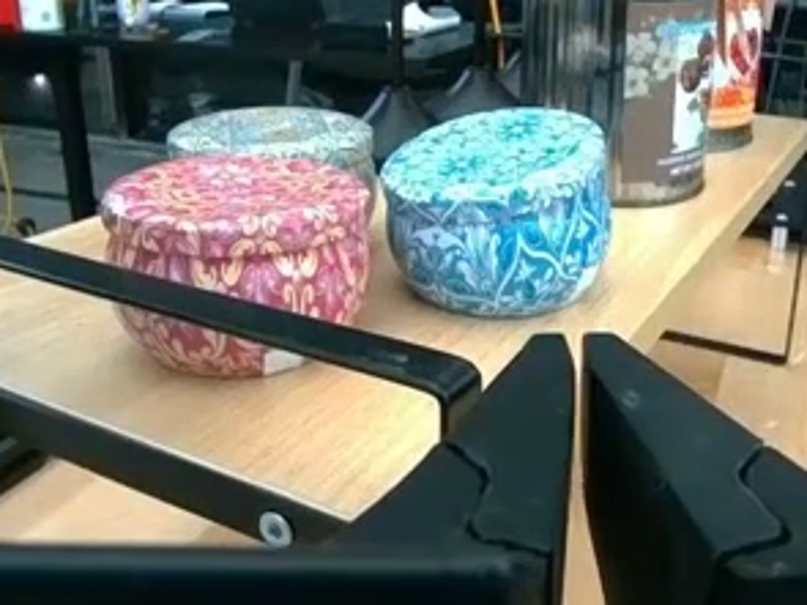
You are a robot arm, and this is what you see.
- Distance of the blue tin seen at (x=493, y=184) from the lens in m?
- 0.223 metres.
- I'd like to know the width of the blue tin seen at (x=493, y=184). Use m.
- 0.058 metres.
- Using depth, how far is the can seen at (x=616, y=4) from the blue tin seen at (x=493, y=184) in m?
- 0.119 metres.
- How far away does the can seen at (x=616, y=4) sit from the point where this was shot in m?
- 0.311 metres.
